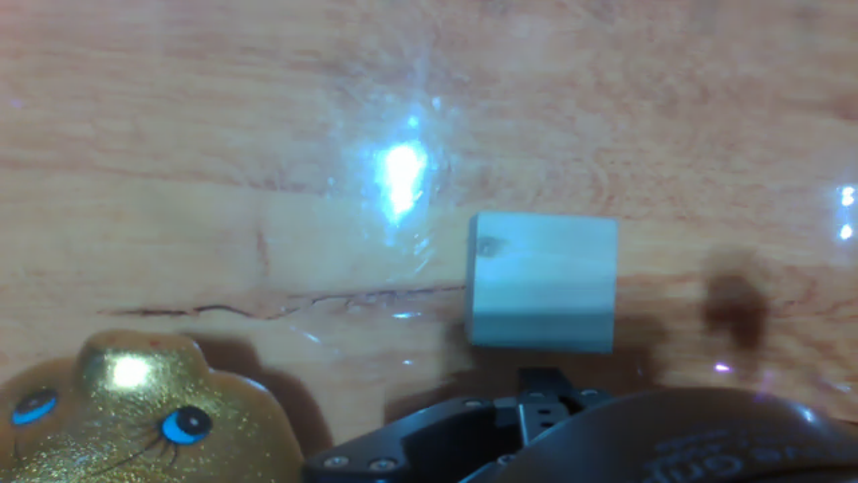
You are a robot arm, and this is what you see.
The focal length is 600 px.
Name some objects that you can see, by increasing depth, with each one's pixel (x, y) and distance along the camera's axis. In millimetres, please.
- gold piggy bank: [132, 407], 178 mm
- white square block: [547, 282], 221 mm

